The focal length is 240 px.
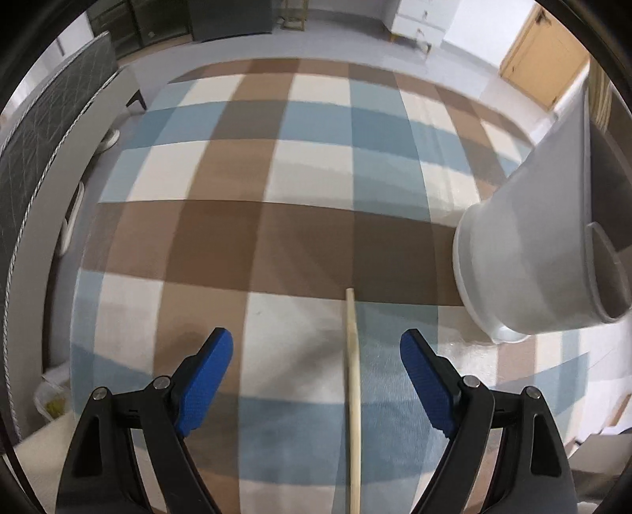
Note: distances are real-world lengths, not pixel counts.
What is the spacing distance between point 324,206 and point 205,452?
7.38 inches

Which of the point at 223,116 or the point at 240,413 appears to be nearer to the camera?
the point at 240,413

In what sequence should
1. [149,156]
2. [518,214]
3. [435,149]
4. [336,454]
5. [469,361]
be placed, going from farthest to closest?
[435,149] → [149,156] → [469,361] → [336,454] → [518,214]

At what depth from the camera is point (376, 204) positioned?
170 millimetres

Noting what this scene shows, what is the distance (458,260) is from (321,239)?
0.313 ft

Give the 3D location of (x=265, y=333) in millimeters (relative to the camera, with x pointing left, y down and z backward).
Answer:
(30, 38, -139)

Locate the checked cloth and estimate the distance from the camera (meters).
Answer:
[221, 237], 0.154 meters

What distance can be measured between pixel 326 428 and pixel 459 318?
11.8 centimetres

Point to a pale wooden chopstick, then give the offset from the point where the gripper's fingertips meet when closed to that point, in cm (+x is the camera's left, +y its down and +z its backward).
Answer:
[352,395], offset (-2.3, 4.0, 0.0)

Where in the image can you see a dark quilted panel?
[44, 157]

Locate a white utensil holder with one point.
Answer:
(529, 241)

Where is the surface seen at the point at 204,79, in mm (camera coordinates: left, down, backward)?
(137, -236, -209)

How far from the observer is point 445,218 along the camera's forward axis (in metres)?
0.174

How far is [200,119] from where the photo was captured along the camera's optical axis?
0.609 ft

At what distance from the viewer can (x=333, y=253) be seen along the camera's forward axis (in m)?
0.157

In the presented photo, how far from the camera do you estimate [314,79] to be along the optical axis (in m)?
0.215

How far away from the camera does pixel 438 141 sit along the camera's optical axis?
0.660 ft

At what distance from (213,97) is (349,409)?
308 millimetres

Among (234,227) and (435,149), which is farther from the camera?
(435,149)

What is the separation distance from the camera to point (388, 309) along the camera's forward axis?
0.489 feet

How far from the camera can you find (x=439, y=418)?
0.063 m
